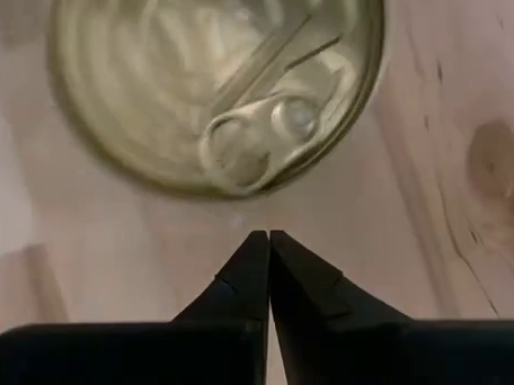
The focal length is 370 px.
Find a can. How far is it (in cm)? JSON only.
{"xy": [220, 82], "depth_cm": 12.3}
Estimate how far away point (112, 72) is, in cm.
12.7
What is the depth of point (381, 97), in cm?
11.8
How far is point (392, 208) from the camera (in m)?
0.12
